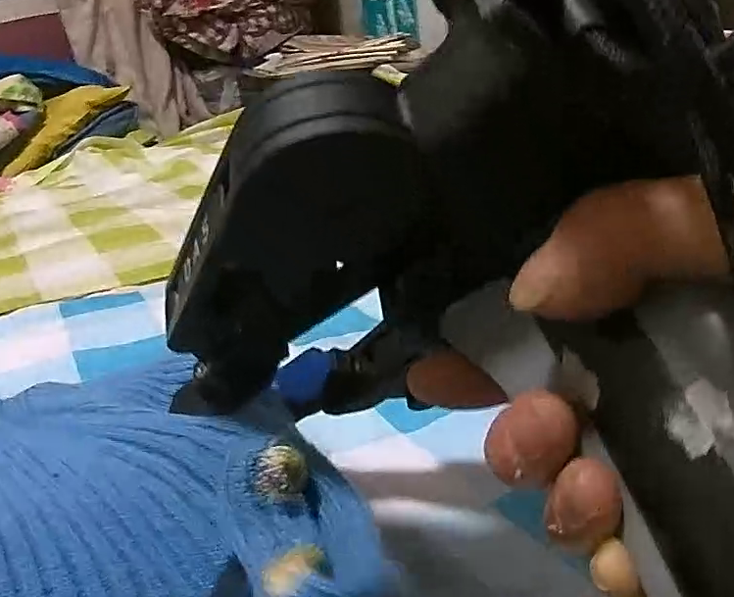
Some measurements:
Quick one: depth of the surface at <608, 553>? I need it in m. Tell me briefly.
That's 0.128 meters.

what is distance between the surface at <608, 553> and the surface at <54, 577>
I need it in m. Tell me briefly.
approx 0.110 meters

I want the one farther from the camera, the surface at <293, 58> or the surface at <667, 253>. Tell me briefly.
The surface at <293, 58> is the farther one.

How far away from the viewer does the surface at <83, 62> sit? I need it in m. Tell me briefly.
About 1.853 meters from the camera.

how far the surface at <676, 547> from the surface at <667, 253>
I need it in m. Tell me briefly.
About 0.052 meters.

Along the viewing direction, how far away is the surface at <676, 547>? I need it in m. Tell me briefly.
Around 0.116 meters.

Could you work out the distance between the surface at <83, 62> and the surface at <249, 4>? I need it in m. Tell me briefly.
approx 0.495 meters

